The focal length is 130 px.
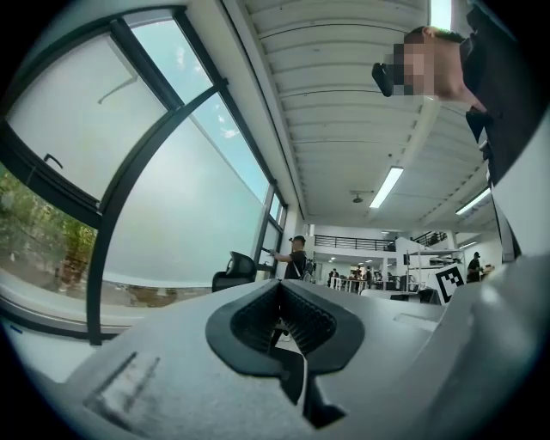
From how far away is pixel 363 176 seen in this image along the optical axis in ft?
6.854

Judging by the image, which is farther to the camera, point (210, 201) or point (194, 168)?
point (210, 201)

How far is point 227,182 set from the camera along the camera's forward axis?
124.5cm

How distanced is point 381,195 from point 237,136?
2.416 meters

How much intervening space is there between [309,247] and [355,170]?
169.2 centimetres

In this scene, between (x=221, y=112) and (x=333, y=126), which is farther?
(x=333, y=126)

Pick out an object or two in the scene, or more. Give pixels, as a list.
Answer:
- white ribbed ceiling (344, 87)

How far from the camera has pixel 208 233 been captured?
1051 mm

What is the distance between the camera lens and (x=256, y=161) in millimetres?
1811

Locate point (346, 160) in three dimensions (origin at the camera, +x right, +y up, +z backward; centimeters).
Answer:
(114.1, 89.5, -187.7)

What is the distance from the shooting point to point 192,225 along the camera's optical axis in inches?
35.09

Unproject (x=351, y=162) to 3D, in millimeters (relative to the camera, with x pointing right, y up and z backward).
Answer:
(1243, 864, -1889)

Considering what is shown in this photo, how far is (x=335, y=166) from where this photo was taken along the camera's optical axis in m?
2.053

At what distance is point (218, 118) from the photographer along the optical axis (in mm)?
1032

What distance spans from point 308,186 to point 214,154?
82.54 inches

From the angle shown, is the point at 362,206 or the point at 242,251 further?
the point at 362,206

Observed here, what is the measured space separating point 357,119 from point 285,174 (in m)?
1.316

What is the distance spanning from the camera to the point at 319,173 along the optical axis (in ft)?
7.533
